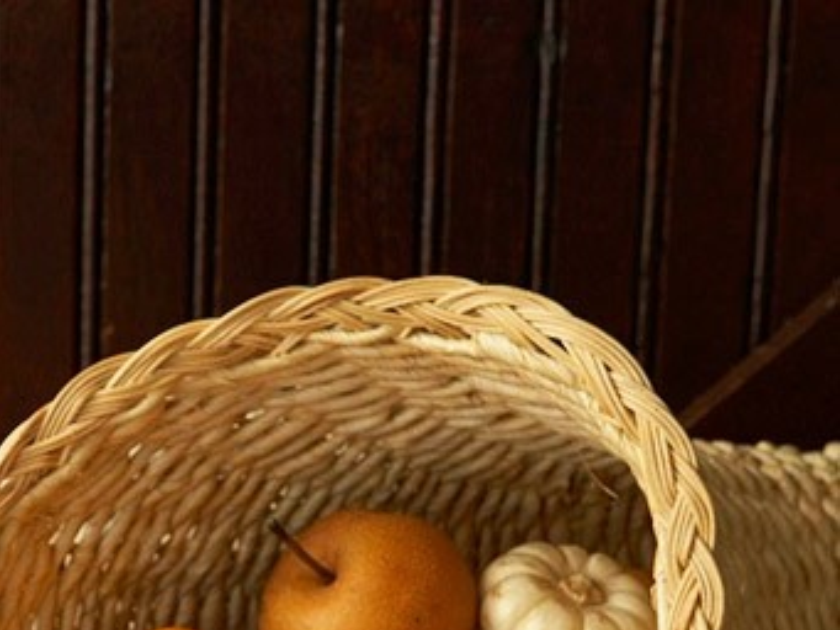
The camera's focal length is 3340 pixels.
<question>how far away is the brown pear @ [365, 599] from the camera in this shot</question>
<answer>40.3 in.</answer>
